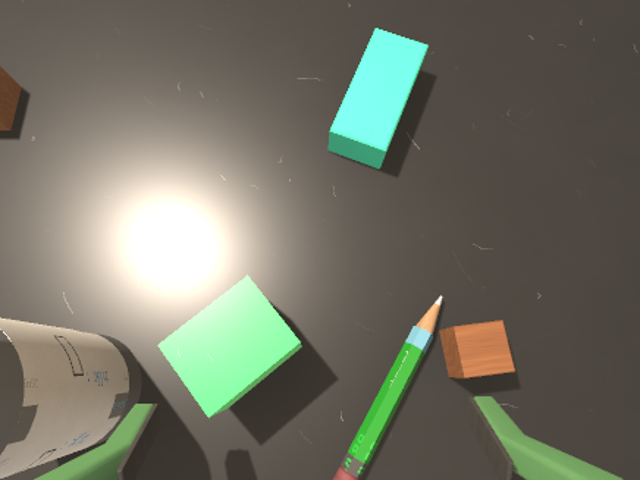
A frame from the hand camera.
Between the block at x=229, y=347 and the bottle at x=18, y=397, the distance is 0.072 metres.
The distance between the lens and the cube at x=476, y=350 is 0.190 metres.
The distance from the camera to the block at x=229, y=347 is 0.169 metres.
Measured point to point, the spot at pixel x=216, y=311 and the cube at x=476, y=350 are 0.116 metres apart.
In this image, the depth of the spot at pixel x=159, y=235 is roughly 0.226 metres.
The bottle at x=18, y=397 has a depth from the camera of 0.116 metres.
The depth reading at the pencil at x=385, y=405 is 0.194 metres.
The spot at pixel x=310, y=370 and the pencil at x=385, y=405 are 0.039 metres apart.
